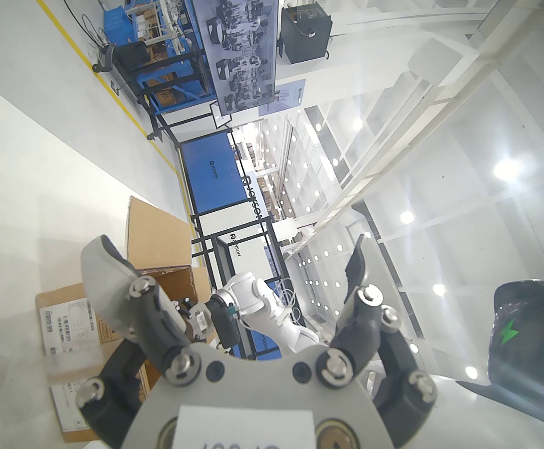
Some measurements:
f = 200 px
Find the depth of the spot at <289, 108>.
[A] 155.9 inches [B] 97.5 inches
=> A
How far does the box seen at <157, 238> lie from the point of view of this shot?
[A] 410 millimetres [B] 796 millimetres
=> A
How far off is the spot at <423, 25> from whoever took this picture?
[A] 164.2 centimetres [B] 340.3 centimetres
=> B
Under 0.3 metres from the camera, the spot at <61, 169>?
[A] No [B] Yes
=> A
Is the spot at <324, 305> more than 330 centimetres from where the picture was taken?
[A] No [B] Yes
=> B
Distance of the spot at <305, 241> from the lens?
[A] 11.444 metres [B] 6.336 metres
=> B
